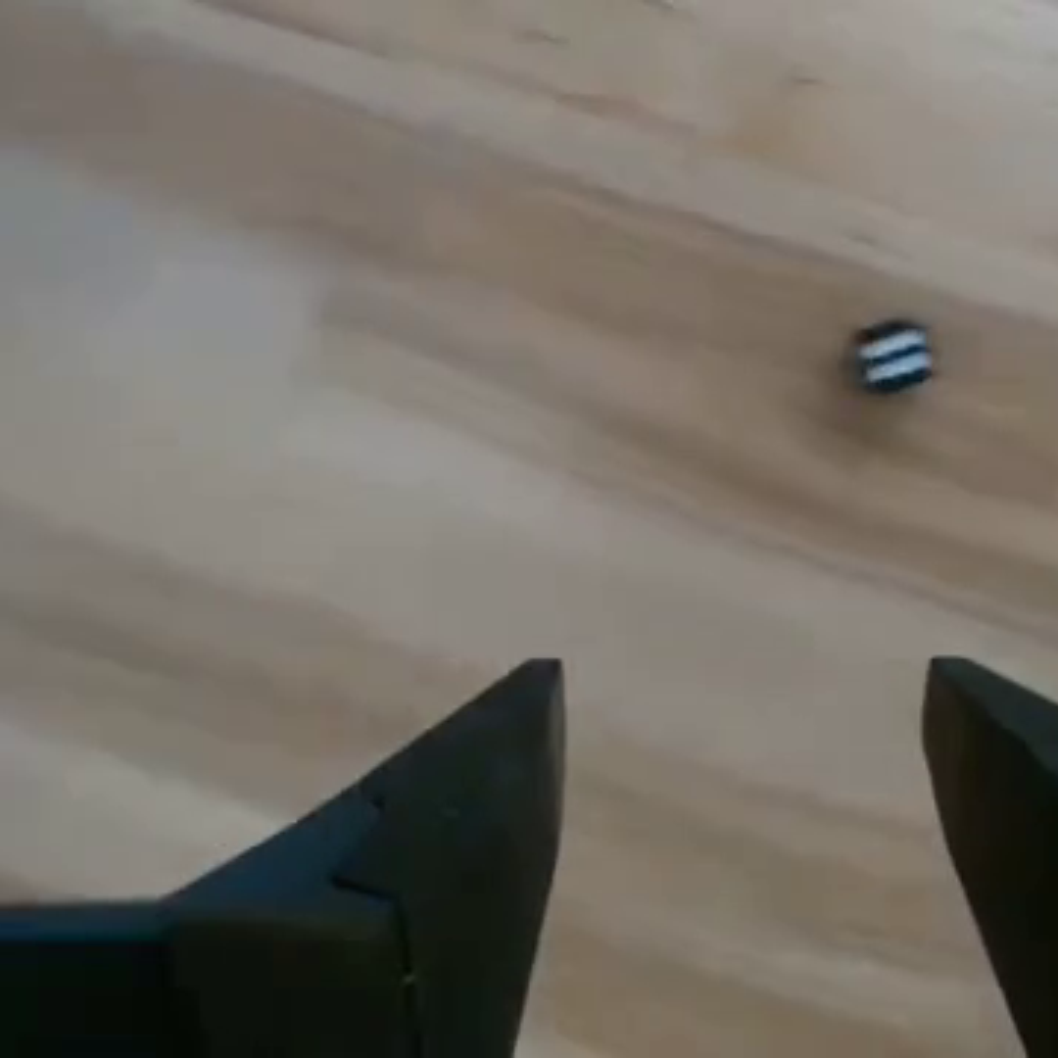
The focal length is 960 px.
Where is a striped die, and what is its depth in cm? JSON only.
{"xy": [889, 360], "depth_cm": 19.8}
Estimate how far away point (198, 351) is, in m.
0.219
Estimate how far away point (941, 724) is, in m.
0.099
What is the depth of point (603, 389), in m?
0.211
